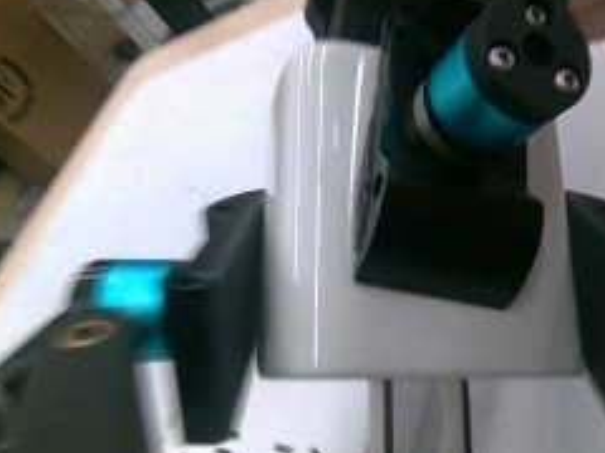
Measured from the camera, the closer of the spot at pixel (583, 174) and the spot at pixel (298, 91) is the spot at pixel (298, 91).
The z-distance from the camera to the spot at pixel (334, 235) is 8.9 centimeters.
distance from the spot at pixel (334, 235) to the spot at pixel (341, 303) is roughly 1.1 centimeters
